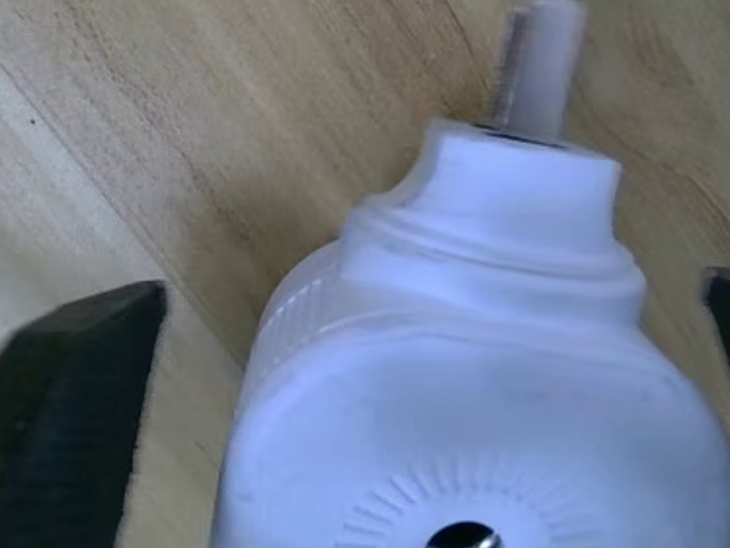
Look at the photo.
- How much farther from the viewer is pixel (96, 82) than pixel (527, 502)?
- Estimated 2.5 cm.
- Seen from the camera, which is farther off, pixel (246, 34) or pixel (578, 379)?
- Pixel (246, 34), I'd say.
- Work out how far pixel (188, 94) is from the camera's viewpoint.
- Roughly 10.2 cm from the viewpoint.
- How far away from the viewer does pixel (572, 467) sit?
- It's about 7.5 cm away.
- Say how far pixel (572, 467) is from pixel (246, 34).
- They're about 6.7 cm apart.
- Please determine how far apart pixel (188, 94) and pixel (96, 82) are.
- That's roughly 1.2 cm.
